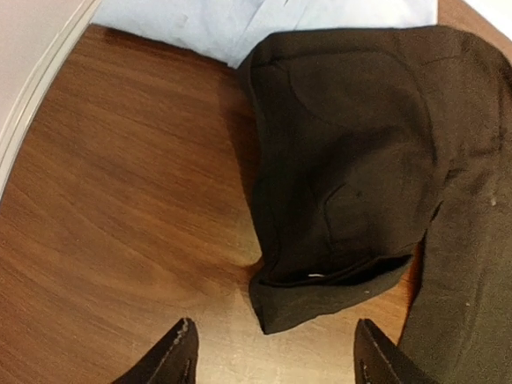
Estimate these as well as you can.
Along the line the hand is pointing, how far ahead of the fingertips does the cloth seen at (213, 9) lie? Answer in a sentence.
The cloth seen at (213, 9) is 0.157 meters ahead.
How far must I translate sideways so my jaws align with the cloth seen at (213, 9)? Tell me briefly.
Approximately 0.045 meters to the left.
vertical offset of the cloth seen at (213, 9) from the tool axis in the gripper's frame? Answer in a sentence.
Shift 0.123 meters up to line up.
